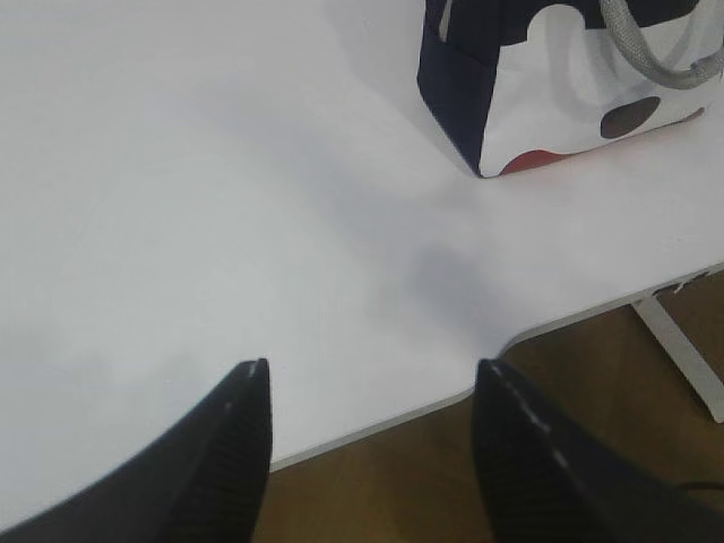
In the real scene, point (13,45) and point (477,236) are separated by 54.4 centimeters, point to point.
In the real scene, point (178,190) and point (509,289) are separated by 29.0 centimeters, point to point.
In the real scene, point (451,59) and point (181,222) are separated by 25.6 centimeters, point to point.
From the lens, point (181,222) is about 46.2 centimeters away.
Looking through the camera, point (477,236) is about 45.2 centimeters away.
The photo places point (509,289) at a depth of 42.3 centimeters.
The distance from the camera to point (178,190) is 48.3 centimeters.
